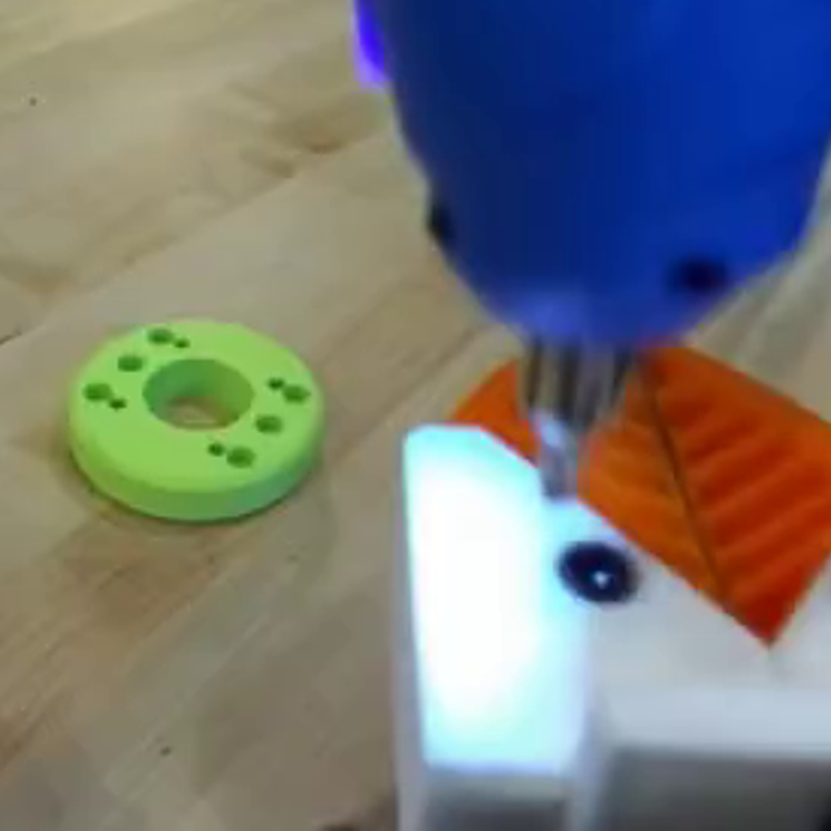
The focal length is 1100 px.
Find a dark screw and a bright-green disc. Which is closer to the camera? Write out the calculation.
Dark screw: at (596, 572), depth: about 11.8 cm
Bright-green disc: at (194, 421), depth: about 39.8 cm
Comparison: 11.8 < 39.8
Closer: dark screw
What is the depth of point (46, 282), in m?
0.459
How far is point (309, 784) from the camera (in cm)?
29.8
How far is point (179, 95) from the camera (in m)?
0.612
